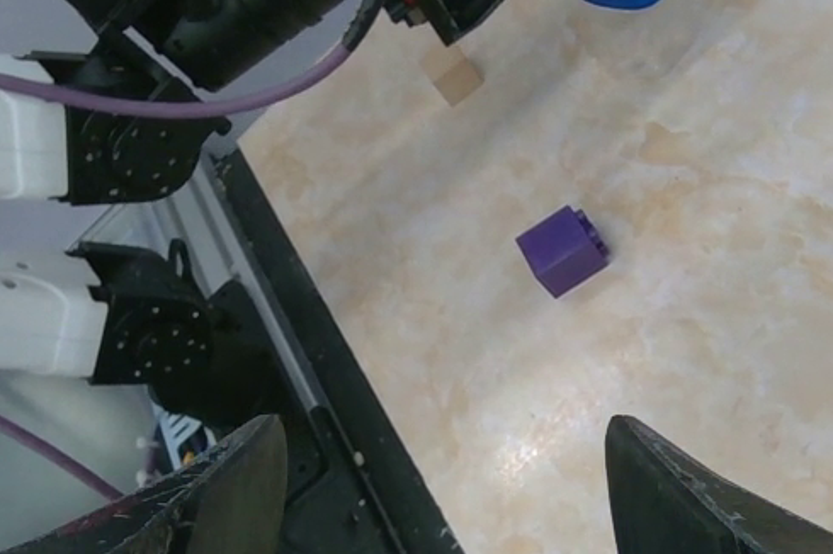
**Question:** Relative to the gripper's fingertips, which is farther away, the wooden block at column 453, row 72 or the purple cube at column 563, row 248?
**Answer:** wooden block

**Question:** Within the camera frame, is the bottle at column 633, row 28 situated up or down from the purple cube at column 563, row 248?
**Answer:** up

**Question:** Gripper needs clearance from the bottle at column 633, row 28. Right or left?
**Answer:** left

